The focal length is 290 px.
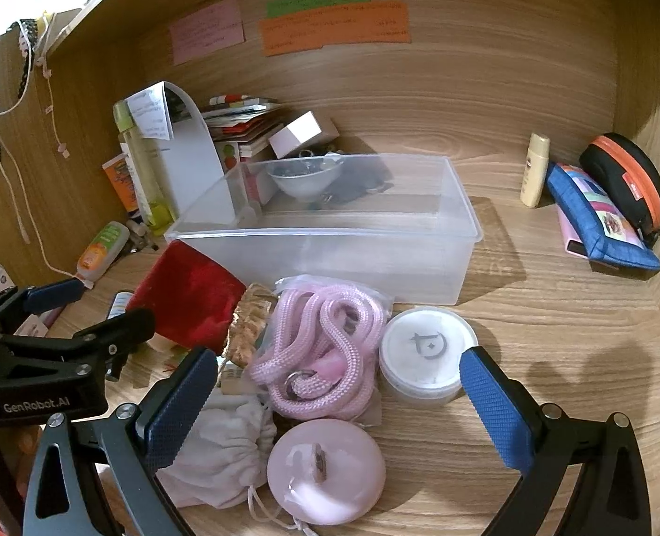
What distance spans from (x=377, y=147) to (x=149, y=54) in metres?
0.46

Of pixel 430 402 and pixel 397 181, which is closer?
pixel 430 402

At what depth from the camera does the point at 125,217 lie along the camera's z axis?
0.40m

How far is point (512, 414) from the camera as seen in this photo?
0.06 meters

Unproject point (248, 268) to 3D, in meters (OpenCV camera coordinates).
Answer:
(-0.068, 0.001, 0.236)

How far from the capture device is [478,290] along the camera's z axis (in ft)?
0.76

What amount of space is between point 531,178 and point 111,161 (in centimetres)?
62.2

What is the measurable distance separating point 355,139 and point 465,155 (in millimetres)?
160

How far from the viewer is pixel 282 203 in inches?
14.55

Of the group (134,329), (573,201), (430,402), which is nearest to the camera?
(134,329)

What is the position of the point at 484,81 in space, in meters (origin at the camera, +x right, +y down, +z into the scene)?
(0.199, -0.244, 0.276)

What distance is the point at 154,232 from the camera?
0.38 metres

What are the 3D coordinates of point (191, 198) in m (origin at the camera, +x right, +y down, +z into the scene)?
(-0.199, -0.100, 0.371)

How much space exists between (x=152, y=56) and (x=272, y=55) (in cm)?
25.4

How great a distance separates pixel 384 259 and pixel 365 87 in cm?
27.2

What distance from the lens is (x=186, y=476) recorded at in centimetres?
10.4

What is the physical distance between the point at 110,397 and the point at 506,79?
0.56m

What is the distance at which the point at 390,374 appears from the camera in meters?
0.16

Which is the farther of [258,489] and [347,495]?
[258,489]

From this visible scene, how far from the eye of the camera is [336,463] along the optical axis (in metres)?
0.11

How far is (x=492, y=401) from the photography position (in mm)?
75

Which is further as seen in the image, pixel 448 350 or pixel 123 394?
pixel 123 394

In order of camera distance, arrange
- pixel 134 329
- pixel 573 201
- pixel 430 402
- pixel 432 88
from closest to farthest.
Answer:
1. pixel 134 329
2. pixel 430 402
3. pixel 573 201
4. pixel 432 88
